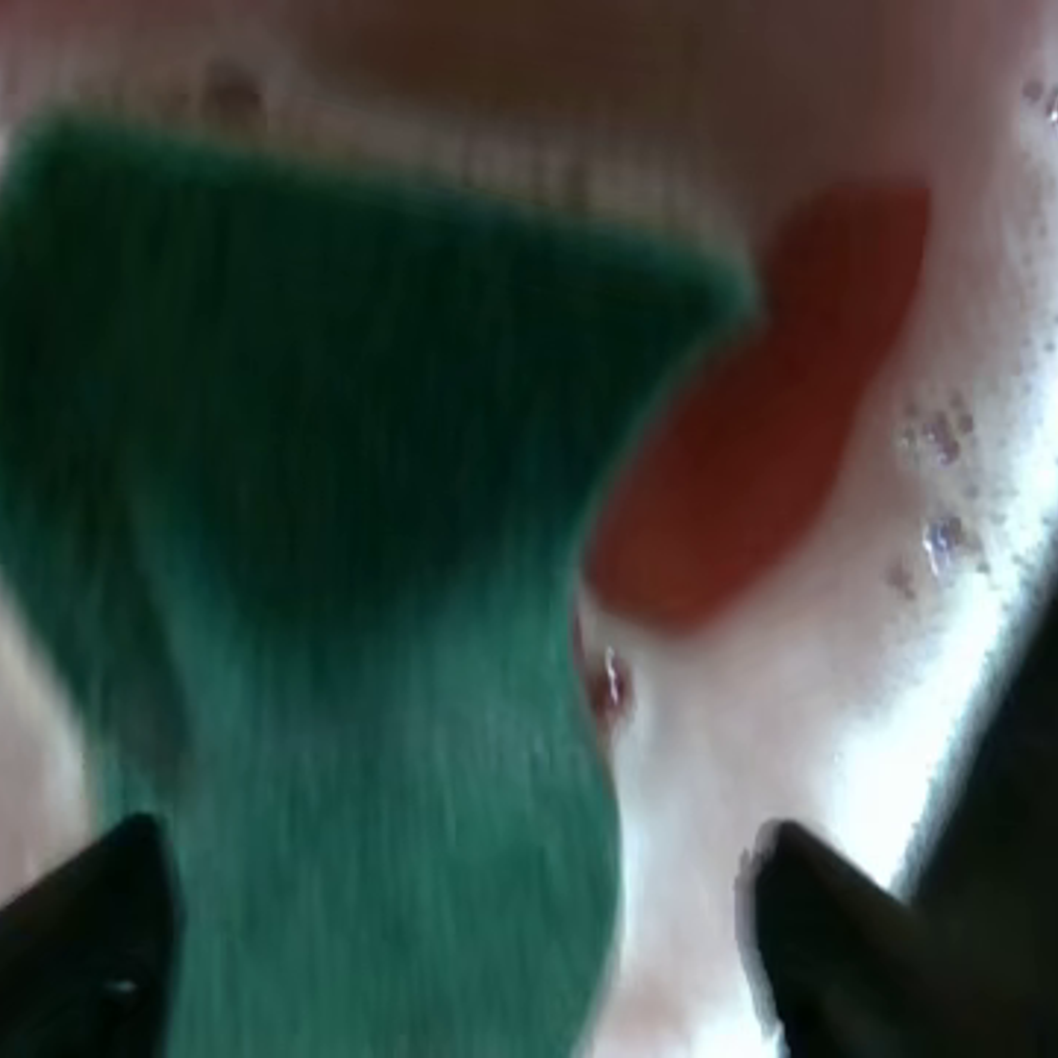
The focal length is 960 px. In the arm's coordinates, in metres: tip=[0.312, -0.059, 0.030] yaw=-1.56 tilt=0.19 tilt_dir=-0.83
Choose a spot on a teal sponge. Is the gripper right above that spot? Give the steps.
Teal sponge: pixel (310, 371)
Where the gripper would land: (437, 783)
Offset right in the image ~ -0.012 m
Offset up in the image ~ 0.047 m
Image right, in the arm's axes = (cos(yaw), sin(yaw)) = (cos(-1.56), sin(-1.56)) = (0.011, -1.000)
Image up, in the arm's axes = (-sin(yaw), cos(yaw)) = (1.000, 0.011)
Move = offset right * image right + offset up * image up = -0.012 * (0.011, -1.000) + 0.047 * (1.000, 0.011) = (0.047, 0.013) m
Target = tip + move = (0.312, -0.059) + (0.047, 0.013) = (0.359, -0.046) m
Length of the move = sqrt(0.047**2 + 0.013**2) = 0.049 m
Lined up (within 0.02 m)? 0.049 >= 0.02, so no
